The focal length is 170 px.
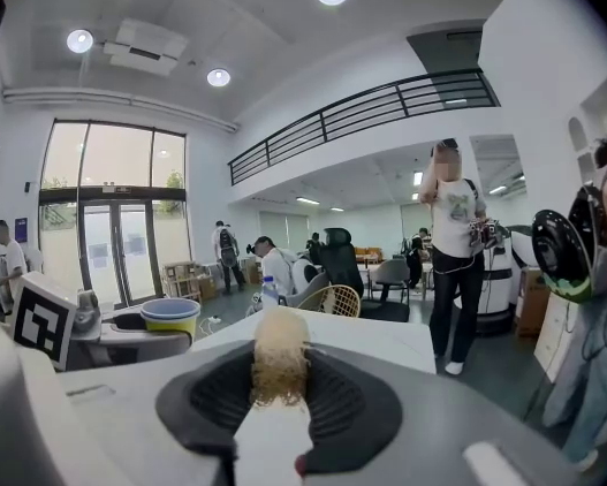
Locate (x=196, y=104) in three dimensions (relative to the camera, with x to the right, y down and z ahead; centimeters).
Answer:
(-286.9, -401.8, 366.0)

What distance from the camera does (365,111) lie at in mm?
2807

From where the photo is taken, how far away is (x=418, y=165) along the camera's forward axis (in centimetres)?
349.1

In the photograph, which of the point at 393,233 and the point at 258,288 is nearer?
the point at 258,288

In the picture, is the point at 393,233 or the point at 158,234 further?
the point at 393,233

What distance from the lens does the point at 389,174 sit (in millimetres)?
4094

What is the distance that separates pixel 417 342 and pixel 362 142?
124.03 inches

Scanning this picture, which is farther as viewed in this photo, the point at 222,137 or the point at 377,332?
the point at 222,137

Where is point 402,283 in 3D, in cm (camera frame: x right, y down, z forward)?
(87.7, 34.5, 141.6)

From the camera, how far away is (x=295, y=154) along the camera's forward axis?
137.48 inches

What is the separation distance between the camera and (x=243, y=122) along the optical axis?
4.55 m

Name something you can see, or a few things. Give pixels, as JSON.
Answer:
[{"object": "cup", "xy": [169, 314]}]

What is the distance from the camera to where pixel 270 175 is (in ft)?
12.82

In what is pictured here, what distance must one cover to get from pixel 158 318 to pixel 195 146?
556.0 cm

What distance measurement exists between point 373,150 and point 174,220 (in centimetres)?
470.6

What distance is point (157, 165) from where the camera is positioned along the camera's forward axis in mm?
3409

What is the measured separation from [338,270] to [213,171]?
188.08 inches

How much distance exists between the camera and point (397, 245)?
22.072 ft
